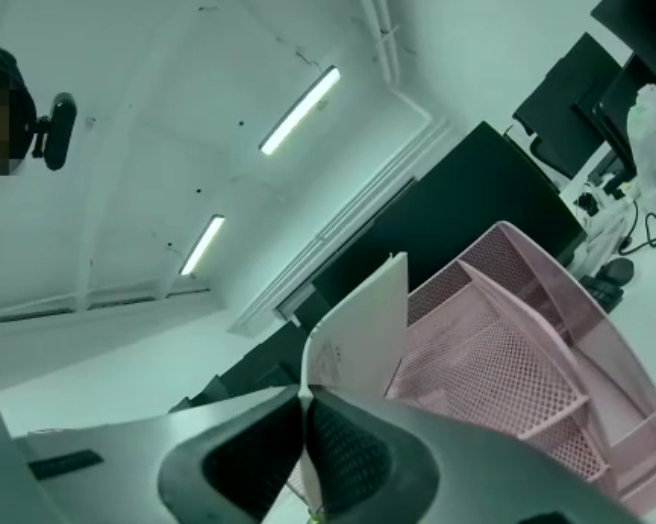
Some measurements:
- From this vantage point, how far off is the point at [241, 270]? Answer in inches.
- 154.0 in
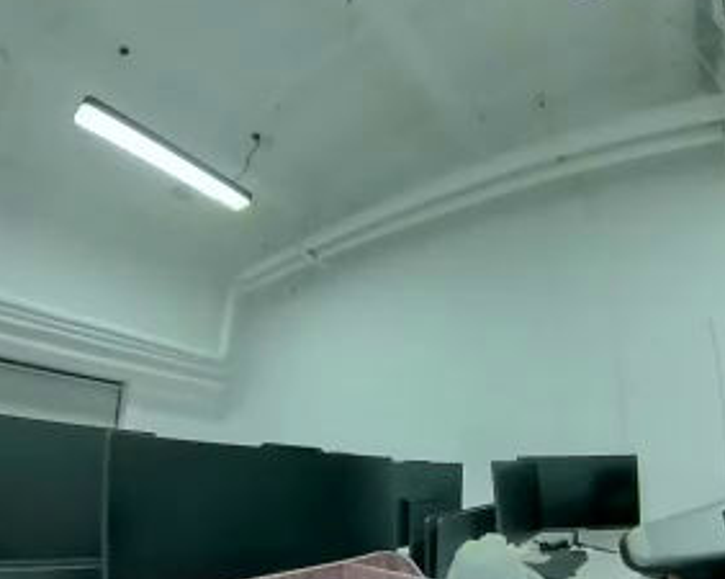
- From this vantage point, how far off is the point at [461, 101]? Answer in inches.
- 94.4 in
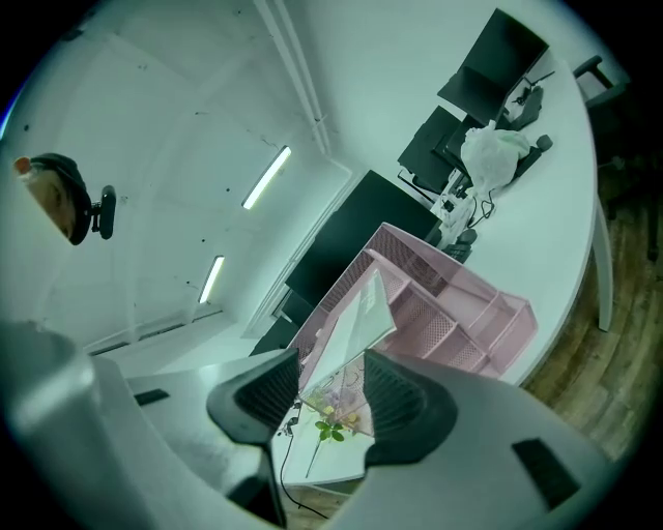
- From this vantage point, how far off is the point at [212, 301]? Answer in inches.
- 134.1 in
